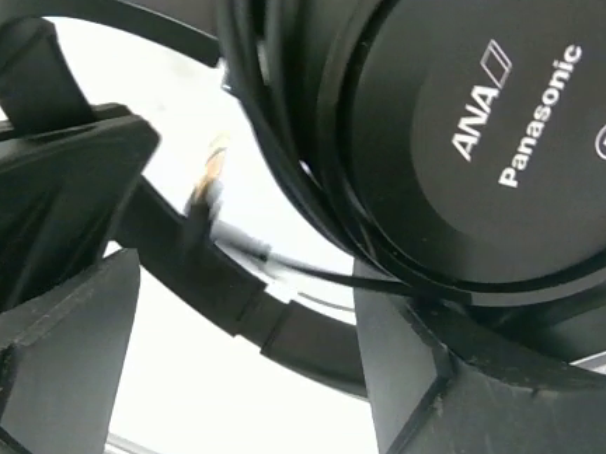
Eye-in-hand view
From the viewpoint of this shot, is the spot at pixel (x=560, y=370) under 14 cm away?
yes
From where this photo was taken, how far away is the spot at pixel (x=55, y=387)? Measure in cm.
approximately 9.2 cm
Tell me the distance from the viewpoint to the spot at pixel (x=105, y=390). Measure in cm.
approximately 12.1 cm
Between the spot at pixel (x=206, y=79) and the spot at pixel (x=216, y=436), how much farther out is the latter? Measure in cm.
approximately 12.2 cm
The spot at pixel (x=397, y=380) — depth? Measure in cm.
approximately 10.5 cm
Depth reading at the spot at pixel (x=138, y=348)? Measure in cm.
approximately 29.0 cm
